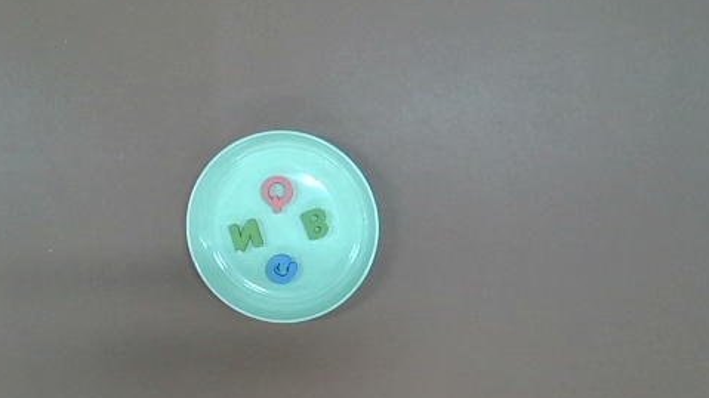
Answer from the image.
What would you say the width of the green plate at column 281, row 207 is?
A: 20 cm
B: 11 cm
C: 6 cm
A: 20 cm
